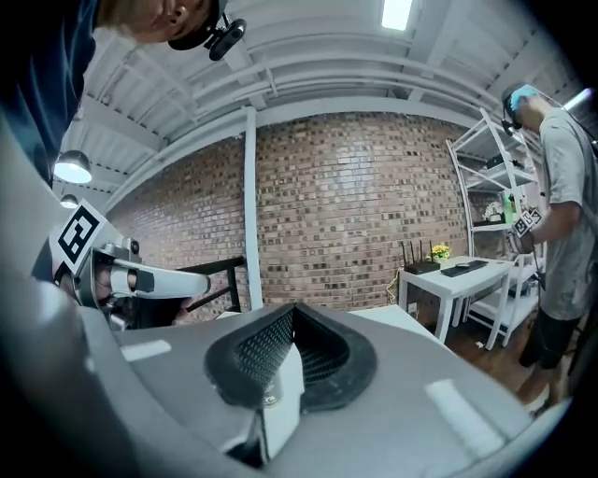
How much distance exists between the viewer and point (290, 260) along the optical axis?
1155mm

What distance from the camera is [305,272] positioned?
1132 mm

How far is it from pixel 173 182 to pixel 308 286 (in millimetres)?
2062

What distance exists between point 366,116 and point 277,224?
4.570 ft

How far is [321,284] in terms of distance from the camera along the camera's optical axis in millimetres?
1106

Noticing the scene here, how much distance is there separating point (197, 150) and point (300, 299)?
204.0cm

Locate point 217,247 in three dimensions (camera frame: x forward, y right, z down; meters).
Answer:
(1.248, -0.798, 0.140)

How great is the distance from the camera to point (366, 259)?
1060 millimetres

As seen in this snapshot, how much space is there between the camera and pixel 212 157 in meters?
1.312

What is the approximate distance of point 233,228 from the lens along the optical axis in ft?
4.036

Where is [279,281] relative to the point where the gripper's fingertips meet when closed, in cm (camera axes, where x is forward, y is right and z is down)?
(105.0, -16.0, 35.7)

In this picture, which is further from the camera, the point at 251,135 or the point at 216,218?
the point at 216,218

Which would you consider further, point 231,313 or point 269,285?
point 269,285

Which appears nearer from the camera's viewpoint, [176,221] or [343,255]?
[343,255]

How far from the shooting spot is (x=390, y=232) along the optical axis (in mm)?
1035

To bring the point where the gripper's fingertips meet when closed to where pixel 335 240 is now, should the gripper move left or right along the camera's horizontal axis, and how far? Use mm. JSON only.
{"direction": "right", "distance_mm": 302}

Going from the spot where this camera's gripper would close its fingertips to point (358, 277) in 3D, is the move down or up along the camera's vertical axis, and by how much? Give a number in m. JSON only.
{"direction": "down", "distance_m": 0.307}

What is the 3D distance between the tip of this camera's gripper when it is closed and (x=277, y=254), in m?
1.088

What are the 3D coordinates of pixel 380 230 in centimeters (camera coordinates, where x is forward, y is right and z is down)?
(105.0, 66.3, -2.8)

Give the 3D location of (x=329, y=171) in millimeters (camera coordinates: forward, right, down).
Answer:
(1134, 258, -536)

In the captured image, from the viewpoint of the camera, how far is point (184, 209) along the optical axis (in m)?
1.338

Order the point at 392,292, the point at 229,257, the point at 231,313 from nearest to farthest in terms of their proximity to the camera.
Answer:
the point at 231,313
the point at 392,292
the point at 229,257

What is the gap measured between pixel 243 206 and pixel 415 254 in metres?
1.567

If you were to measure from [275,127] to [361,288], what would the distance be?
1.722 m

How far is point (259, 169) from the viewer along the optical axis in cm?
122.9

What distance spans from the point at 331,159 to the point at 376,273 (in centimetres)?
104.0

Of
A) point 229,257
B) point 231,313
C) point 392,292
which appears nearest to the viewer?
point 231,313
